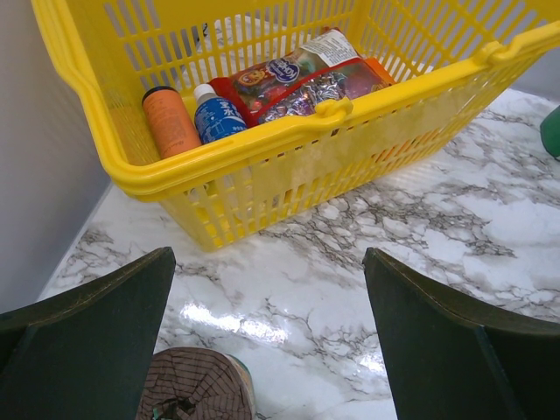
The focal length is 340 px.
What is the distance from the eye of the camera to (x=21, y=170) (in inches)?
14.14

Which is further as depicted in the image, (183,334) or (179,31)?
(179,31)

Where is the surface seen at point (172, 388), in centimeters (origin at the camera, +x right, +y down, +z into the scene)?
(-8.5, 13.5, 26.4)

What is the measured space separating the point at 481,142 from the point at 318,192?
1.028 ft

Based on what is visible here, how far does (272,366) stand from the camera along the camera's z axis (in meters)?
0.38

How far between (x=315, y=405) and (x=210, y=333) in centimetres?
13.8

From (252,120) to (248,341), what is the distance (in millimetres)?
285

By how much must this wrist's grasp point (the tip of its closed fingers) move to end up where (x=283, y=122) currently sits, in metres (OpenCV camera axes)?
(0.007, -0.078, 0.070)

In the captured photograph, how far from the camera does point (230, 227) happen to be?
0.37m

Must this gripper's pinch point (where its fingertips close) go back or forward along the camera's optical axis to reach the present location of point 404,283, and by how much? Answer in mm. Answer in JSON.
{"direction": "back", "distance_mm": 46}

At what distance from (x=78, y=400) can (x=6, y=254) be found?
38.0 cm

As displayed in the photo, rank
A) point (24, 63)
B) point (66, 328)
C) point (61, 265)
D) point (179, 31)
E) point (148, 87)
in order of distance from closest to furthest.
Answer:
point (66, 328) → point (24, 63) → point (61, 265) → point (179, 31) → point (148, 87)

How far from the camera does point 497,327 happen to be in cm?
6.5

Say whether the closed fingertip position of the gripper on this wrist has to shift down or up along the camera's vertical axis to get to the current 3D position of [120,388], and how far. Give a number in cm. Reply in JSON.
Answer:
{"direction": "down", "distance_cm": 3.3}

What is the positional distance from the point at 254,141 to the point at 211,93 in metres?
0.30

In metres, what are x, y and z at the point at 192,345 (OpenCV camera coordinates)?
(-0.100, 0.147, 0.382)

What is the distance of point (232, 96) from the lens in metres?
0.48

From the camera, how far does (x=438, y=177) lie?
0.50m

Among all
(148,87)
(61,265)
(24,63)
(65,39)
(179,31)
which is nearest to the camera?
(65,39)

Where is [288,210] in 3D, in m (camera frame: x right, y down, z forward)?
(0.007, -0.005, 0.420)

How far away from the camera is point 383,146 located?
0.37 meters

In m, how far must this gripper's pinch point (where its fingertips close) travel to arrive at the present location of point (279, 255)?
0.29

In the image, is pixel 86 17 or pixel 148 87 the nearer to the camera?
pixel 86 17

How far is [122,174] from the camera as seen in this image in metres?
0.20

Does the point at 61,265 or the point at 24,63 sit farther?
the point at 61,265

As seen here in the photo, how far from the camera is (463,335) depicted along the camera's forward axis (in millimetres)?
70

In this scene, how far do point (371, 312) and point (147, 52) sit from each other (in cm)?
43.6
